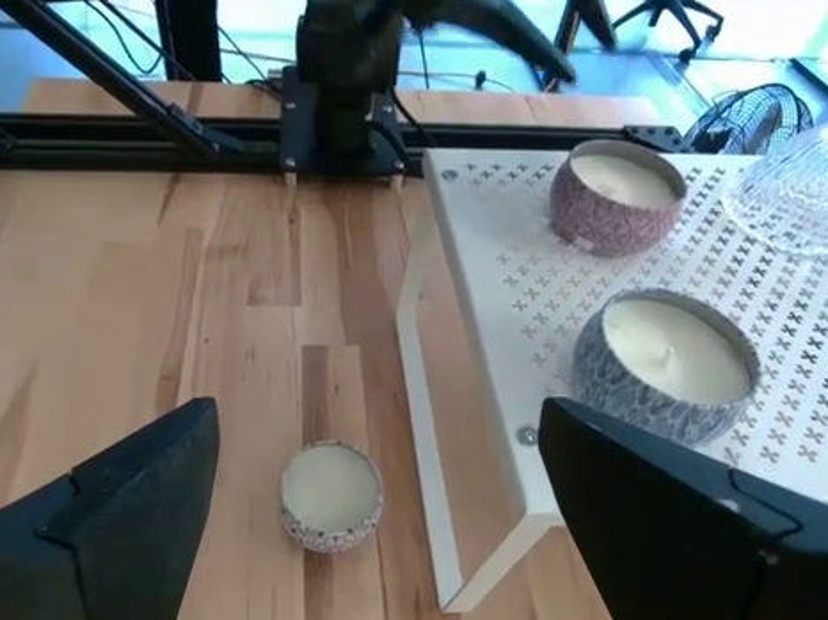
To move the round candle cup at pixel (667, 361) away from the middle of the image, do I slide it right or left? right
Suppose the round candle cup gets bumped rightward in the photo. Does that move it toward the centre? no
